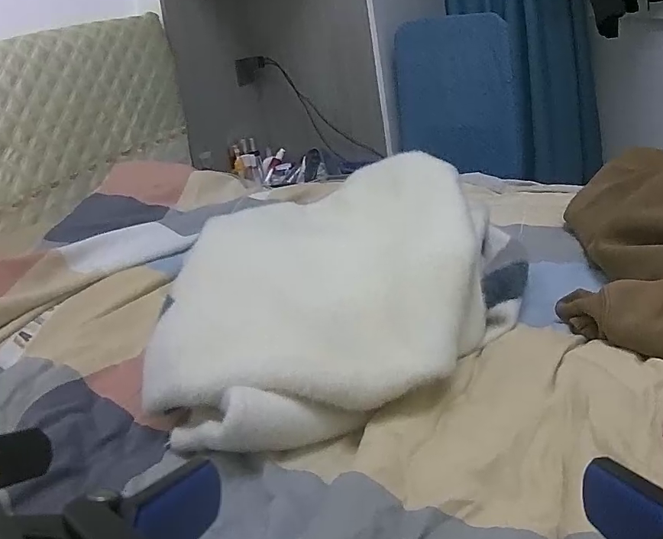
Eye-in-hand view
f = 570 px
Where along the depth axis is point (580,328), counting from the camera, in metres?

about 0.490 metres

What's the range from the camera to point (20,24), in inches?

about 47.2 inches

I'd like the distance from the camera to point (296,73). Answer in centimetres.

about 185.8 centimetres

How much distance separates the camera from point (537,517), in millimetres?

about 313 millimetres

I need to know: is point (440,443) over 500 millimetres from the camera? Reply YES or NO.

NO

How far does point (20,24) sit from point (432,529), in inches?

about 58.0 inches

